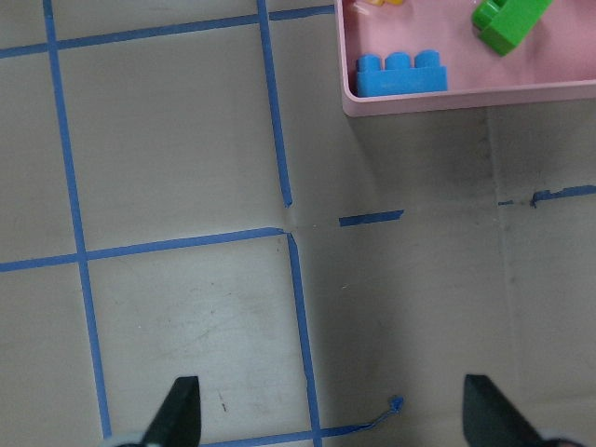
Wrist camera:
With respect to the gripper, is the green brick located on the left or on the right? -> Right
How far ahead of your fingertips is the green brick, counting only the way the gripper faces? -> 317 millimetres
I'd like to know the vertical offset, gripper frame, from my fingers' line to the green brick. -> 234 millimetres up
